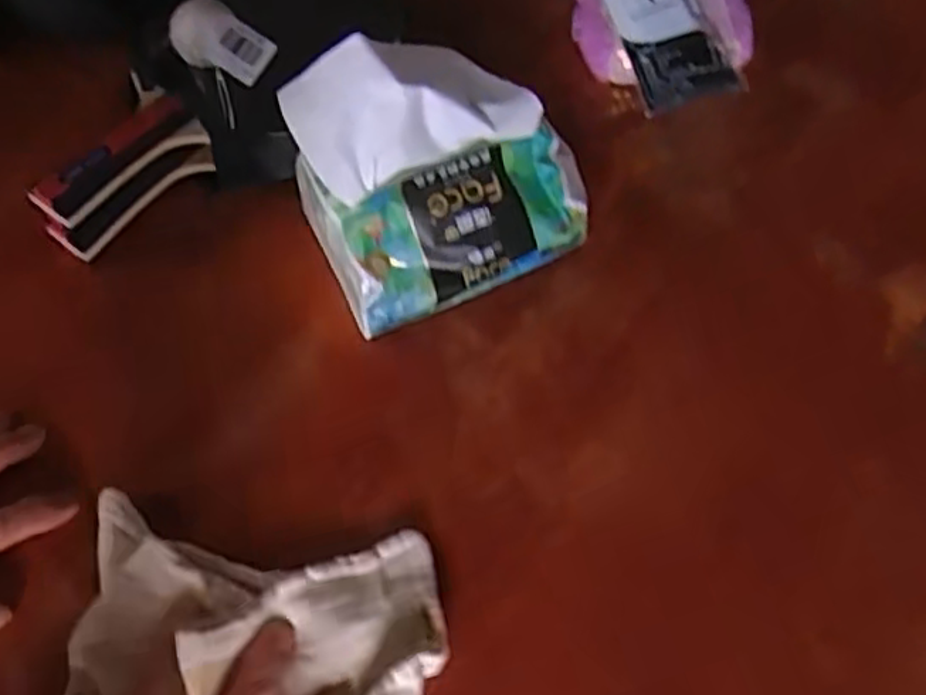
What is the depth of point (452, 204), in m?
0.404
